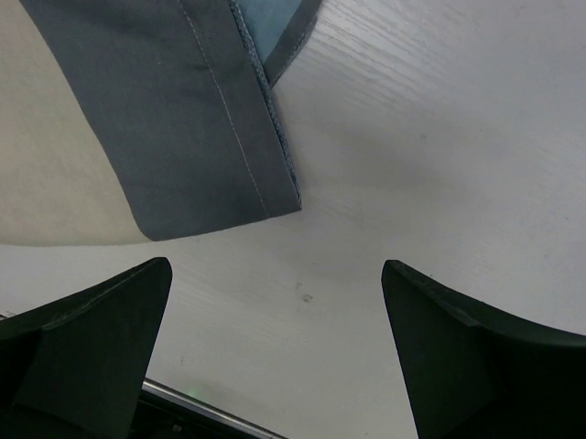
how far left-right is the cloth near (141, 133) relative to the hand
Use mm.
85 left
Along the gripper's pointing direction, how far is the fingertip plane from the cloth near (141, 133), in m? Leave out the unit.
0.098
